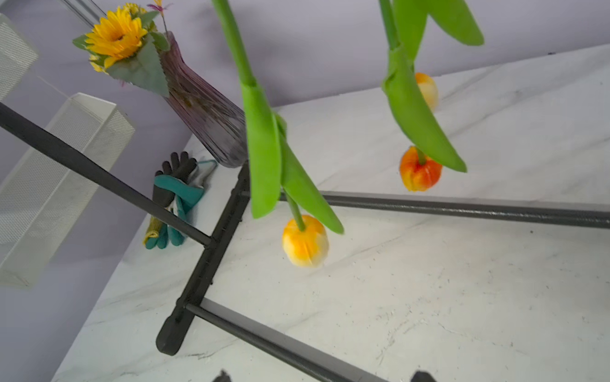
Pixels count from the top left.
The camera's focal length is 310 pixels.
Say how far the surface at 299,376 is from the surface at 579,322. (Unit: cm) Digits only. 25.8
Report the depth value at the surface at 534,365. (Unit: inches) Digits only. 8.8
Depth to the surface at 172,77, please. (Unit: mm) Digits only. 500
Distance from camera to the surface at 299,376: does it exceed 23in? no
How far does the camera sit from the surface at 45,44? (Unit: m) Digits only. 0.638
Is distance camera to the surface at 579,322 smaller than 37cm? yes
